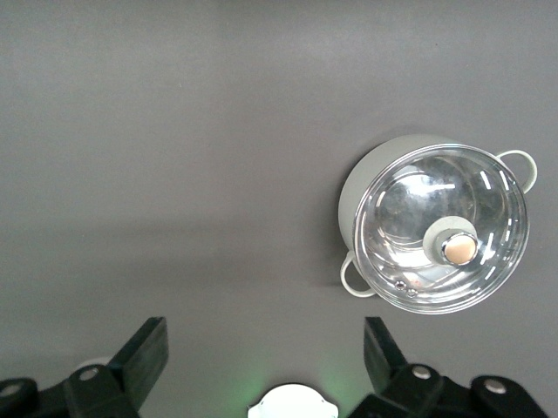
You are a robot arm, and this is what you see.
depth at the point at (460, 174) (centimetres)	51.6
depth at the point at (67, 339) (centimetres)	66.3
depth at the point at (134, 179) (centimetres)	57.5
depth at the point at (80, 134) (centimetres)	55.3
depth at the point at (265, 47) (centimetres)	51.7
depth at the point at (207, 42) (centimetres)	51.5
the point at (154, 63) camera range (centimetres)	52.3
